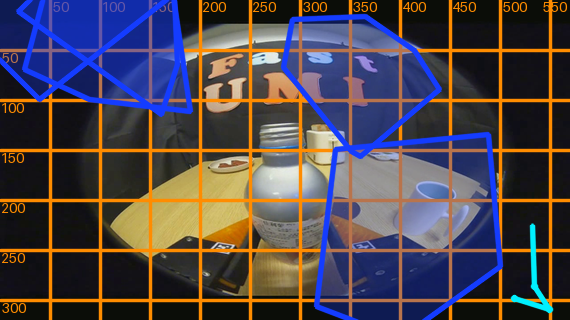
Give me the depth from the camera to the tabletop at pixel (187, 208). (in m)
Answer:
Around 0.267 m
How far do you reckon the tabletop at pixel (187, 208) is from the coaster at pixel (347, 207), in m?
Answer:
Around 0.349 m
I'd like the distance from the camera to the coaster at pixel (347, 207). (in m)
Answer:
Around 0.250 m
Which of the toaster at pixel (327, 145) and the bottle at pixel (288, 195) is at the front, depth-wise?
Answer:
The bottle
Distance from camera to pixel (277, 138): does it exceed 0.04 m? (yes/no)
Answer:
Yes
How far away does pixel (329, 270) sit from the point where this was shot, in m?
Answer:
Around 0.117 m
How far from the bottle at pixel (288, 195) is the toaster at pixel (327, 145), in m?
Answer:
Around 0.484 m
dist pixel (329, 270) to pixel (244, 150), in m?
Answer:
Around 0.796 m
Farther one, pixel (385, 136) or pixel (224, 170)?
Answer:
Pixel (385, 136)
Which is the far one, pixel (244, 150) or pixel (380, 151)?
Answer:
Pixel (244, 150)
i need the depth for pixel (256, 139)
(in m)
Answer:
Around 0.793 m
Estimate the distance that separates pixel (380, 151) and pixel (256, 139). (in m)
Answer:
Around 0.671 m
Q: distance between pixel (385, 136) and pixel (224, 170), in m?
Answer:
Around 0.926 m
